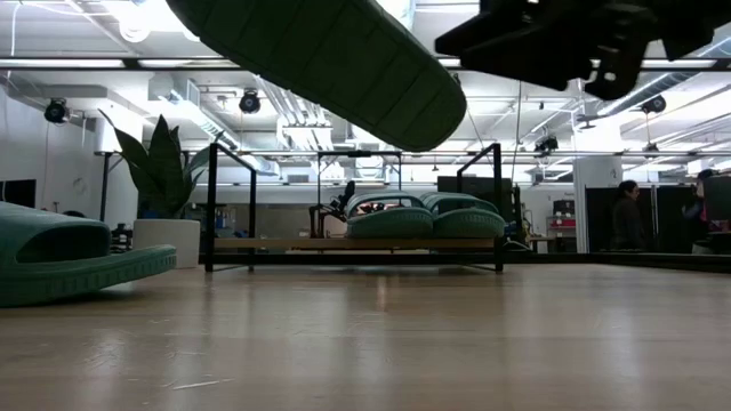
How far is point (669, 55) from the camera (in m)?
0.326
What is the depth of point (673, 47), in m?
0.321
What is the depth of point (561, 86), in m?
0.270
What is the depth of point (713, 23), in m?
0.302
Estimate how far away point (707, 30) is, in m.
0.295
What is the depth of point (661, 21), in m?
0.291
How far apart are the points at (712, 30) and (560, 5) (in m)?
0.152
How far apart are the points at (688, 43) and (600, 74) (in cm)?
11.8
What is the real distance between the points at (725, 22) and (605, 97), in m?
0.193
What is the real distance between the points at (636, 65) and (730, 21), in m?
0.181
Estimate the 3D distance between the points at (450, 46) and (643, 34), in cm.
13.8
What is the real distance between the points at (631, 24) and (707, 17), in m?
0.148
